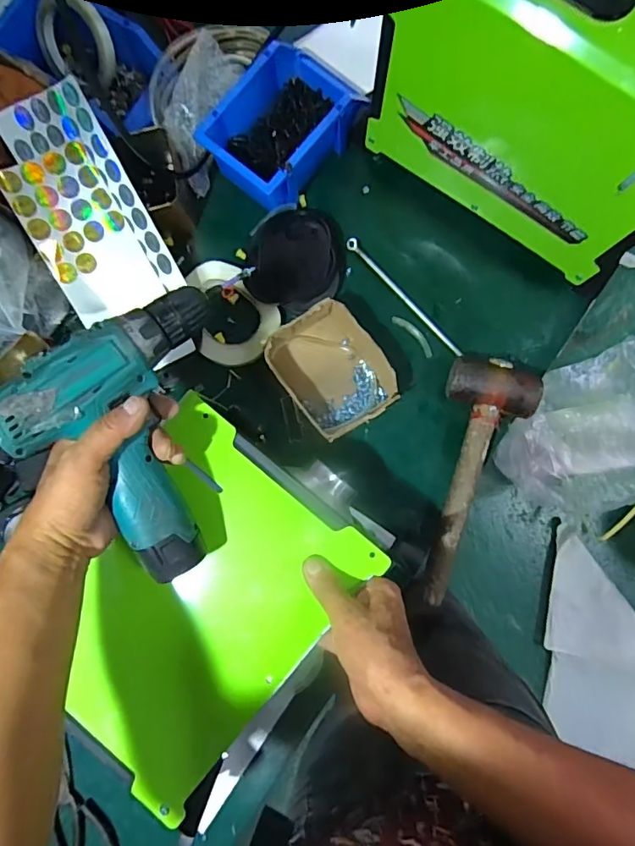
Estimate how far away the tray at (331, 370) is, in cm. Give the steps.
Edge pixels: (294, 319), (369, 421)
Physical size ≈ 14.4 cm
Apparent size = √((369 − 294)² + (421 − 319)²) = 127 px
Focal length ≈ 500 px
Depth = focal length × physical size ÷ apparent size = 500 × 14.4 ÷ 127 = 56.7 cm
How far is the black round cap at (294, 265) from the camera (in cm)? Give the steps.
Edge pixels: (287, 208), (287, 322)
Physical size ≈ 13.4 cm
Apparent size = 322 − 208 = 114 px
Depth = focal length × physical size ÷ apparent size = 500 × 13.4 ÷ 114 = 58.8 cm
